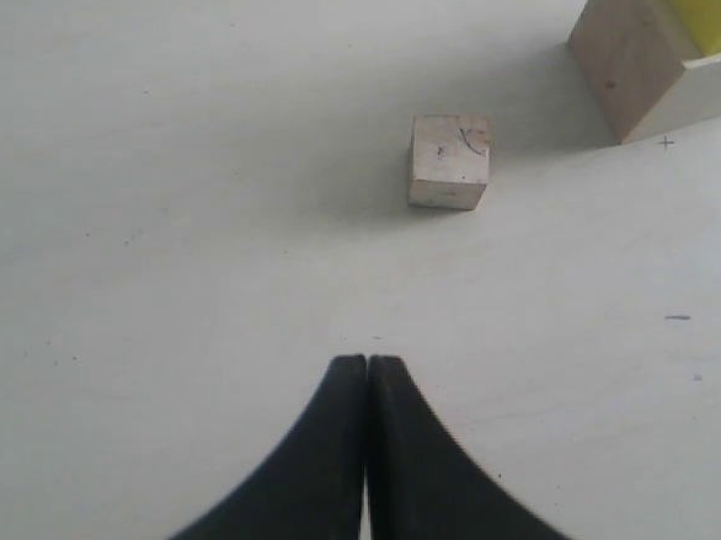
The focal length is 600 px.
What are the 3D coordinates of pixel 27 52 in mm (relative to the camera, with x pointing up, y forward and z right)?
(138, 381, -210)

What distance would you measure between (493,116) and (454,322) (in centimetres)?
13.2

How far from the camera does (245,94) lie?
0.37 metres

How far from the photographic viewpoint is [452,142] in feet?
1.05

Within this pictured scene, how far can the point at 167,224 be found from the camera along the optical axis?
0.35 meters

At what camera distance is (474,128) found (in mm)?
321

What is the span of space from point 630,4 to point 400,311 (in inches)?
7.92

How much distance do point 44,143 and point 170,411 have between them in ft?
0.59

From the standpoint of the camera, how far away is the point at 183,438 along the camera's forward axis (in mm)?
317

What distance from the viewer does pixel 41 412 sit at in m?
0.32

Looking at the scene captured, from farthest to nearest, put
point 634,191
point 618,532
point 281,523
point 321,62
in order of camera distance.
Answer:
1. point 321,62
2. point 634,191
3. point 618,532
4. point 281,523

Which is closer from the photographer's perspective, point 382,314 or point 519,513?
point 519,513

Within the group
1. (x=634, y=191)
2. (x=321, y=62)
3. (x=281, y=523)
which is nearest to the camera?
(x=281, y=523)

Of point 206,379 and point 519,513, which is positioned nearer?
point 519,513

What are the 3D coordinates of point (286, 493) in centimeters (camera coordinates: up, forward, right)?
(-2.6, 7.3, -0.9)

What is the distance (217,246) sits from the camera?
34.6cm

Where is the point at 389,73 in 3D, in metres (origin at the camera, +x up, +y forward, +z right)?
(0.124, 0.376, 0.018)

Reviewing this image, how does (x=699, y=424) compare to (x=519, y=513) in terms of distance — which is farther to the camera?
(x=699, y=424)

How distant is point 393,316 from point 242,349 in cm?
8.3

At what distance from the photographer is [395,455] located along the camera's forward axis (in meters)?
0.08

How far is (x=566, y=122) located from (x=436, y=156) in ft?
0.34

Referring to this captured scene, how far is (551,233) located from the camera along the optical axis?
1.138 ft

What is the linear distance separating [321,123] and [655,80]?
7.30 inches
